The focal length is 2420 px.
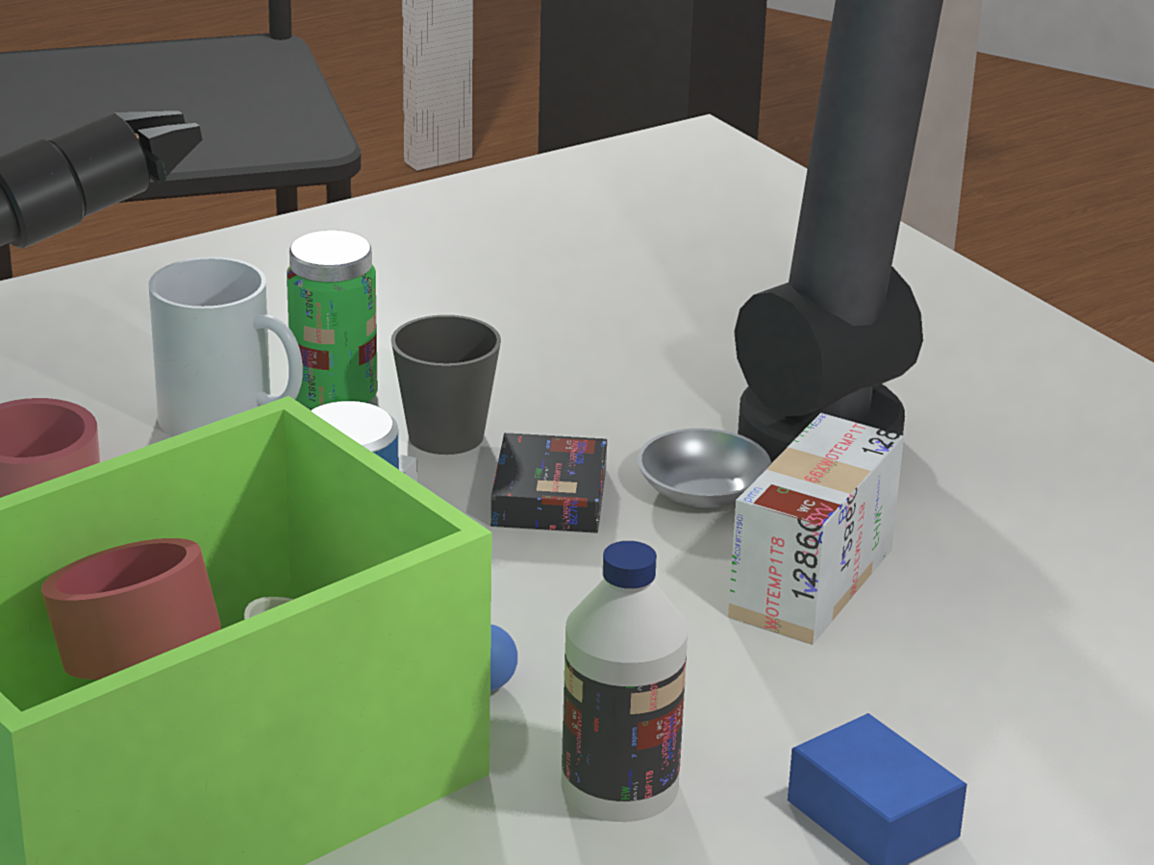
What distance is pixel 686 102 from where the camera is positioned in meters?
3.42

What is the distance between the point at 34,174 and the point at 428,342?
12.17 inches

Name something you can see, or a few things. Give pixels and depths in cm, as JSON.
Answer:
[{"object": "bowl", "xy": [702, 465], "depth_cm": 174.9}]

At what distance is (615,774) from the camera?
54.52 inches

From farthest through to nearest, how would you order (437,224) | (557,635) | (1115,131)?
(1115,131), (437,224), (557,635)

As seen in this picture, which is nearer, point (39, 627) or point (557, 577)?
point (39, 627)

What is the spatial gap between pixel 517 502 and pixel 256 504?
23.9 centimetres

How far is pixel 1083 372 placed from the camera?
190.1 cm

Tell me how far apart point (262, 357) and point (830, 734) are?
566 millimetres

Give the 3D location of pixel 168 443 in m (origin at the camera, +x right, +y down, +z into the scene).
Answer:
(-0.242, 0.007, 1.430)

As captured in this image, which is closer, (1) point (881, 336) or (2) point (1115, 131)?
(1) point (881, 336)

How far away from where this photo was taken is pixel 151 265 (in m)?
2.02

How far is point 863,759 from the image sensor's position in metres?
1.39

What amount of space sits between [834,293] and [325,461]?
42.2cm

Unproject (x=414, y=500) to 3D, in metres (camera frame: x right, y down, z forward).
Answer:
(-0.093, 0.039, 1.383)

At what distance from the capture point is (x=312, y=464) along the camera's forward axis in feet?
4.80

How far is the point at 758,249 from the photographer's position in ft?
6.83

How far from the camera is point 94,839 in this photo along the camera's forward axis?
4.091 ft
